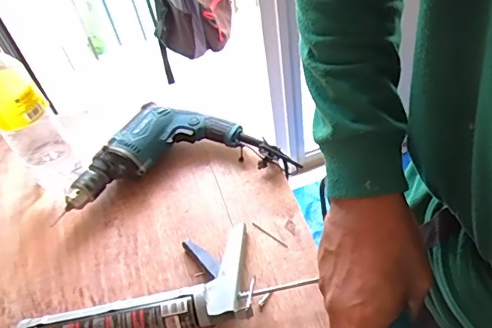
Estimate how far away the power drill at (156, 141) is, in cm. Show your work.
Endpoints: (65, 204), (302, 166)
Actual size ≈ 40.1 cm
Size in pixels = √((302 − 65)² + (204 − 166)²) = 240 px
Focal length ≈ 470 px
Depth = focal length × actual size / size in pixels = 470 × 40.1 / 240 = 78.5 cm
